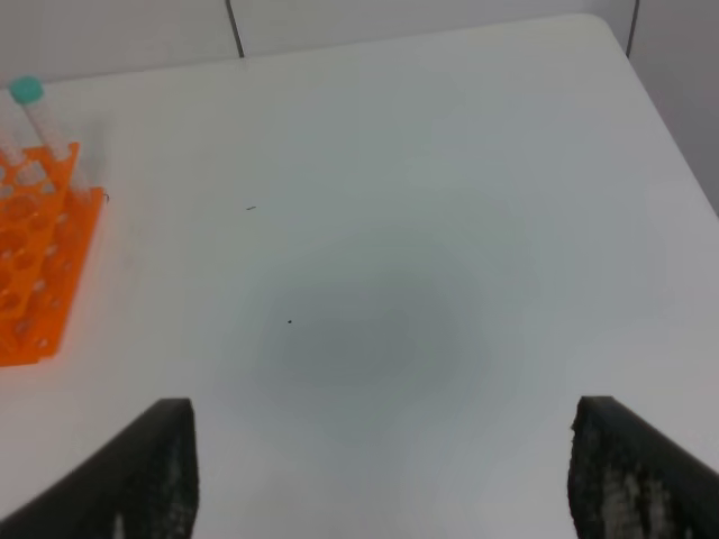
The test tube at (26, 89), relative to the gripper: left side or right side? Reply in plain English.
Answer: Left, I think.
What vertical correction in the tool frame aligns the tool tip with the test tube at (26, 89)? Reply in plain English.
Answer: Move 1.2 cm up.
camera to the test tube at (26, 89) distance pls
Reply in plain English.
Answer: It's 46.8 cm away.
